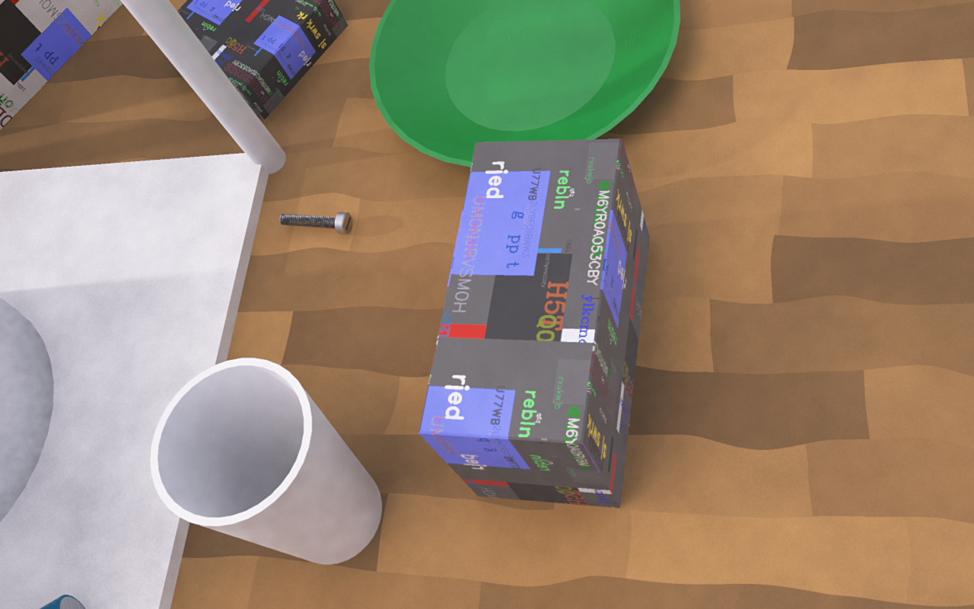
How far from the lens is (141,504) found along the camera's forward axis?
1.660 ft

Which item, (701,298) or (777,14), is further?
(777,14)

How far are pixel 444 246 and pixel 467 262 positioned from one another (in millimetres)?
108

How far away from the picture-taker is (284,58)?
597 millimetres

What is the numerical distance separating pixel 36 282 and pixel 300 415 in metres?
0.226

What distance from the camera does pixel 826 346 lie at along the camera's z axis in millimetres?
459

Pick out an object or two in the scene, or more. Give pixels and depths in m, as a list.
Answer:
- bolt [320, 221]: 0.554 m
- cup [252, 454]: 0.460 m

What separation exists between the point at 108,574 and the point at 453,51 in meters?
0.318

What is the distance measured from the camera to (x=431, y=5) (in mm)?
592

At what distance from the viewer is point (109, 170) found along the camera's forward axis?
0.611 metres

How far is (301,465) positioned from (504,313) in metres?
0.095

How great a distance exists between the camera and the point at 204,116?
0.623 metres

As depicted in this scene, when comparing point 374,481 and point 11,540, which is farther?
point 11,540

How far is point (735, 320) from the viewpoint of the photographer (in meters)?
0.476

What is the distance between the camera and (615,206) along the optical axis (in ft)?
1.402

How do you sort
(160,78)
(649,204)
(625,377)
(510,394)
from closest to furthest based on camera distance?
(510,394), (625,377), (649,204), (160,78)

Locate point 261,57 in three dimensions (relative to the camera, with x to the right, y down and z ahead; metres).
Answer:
(-0.124, -0.135, 0.590)

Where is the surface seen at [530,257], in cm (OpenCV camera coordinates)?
(1.7, -1.8, 42.3)
